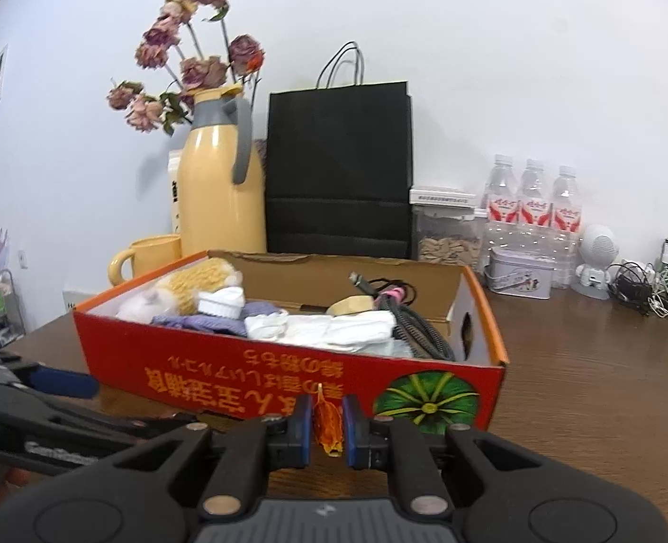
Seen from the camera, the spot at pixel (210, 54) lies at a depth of 685 millimetres.
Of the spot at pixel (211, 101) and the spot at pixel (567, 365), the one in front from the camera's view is the spot at pixel (567, 365).
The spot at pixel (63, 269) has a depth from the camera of 1032 millimetres.
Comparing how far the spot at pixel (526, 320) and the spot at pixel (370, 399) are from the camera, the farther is the spot at pixel (526, 320).
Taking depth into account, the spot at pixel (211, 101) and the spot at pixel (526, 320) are 544 millimetres apart.
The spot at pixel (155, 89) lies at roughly 749 millimetres from the camera.
